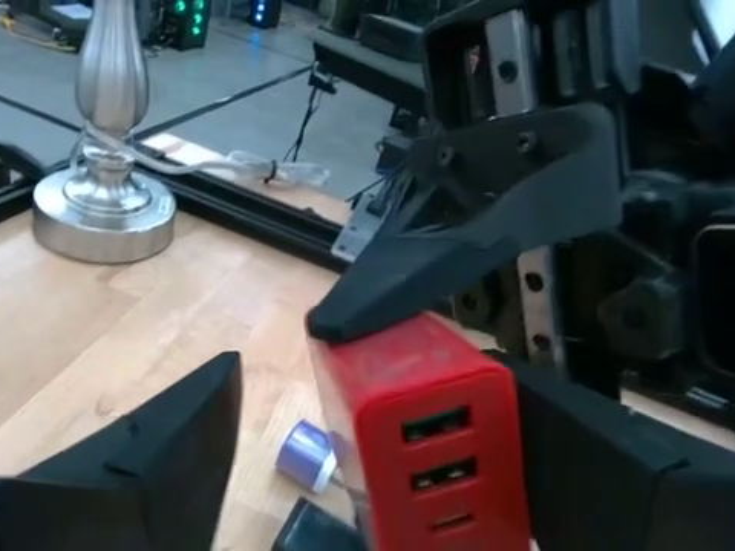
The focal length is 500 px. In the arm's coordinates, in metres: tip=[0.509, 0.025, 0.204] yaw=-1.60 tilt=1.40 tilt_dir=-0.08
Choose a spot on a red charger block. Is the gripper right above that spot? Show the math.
Red charger block: pixel (418, 395)
Going straight down, the gripper lands at: (357, 367)
Gap right in the image ~ 0.002 m
Gap up in the image ~ -0.026 m
Image right, in the arm's axes = (cos(yaw), sin(yaw)) = (cos(-1.60), sin(-1.60)) = (-0.029, -1.000)
Image up, in the arm's axes = (-sin(yaw), cos(yaw)) = (1.000, -0.029)
Move = gap right * image right + gap up * image up = 0.002 * (-0.029, -1.000) + (-0.026) * (1.000, -0.029) = (-0.026, -0.001) m
Target = tip + move = (0.509, 0.025) + (-0.026, -0.001) = (0.483, 0.024) m
Length of the move = sqrt((-0.026)**2 + (-0.001)**2) = 0.026 m
Lined up (within 0.02 m)? 0.026 >= 0.02, so no
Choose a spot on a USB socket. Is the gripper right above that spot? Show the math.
USB socket: pixel (452, 420)
Going straight down, the gripper lands at: (357, 367)
Gap right in the image ~ 0.010 m
Gap up in the image ~ -0.025 m
Image right, in the arm's axes = (cos(yaw), sin(yaw)) = (cos(-1.60), sin(-1.60)) = (-0.029, -1.000)
Image up, in the arm's axes = (-sin(yaw), cos(yaw)) = (1.000, -0.029)
Move = gap right * image right + gap up * image up = 0.010 * (-0.029, -1.000) + (-0.025) * (1.000, -0.029) = (-0.025, -0.009) m
Target = tip + move = (0.509, 0.025) + (-0.025, -0.009) = (0.484, 0.016) m
Length of the move = sqrt((-0.025)**2 + (-0.009)**2) = 0.027 m
Lined up (within 0.02 m)? 0.027 >= 0.02, so no
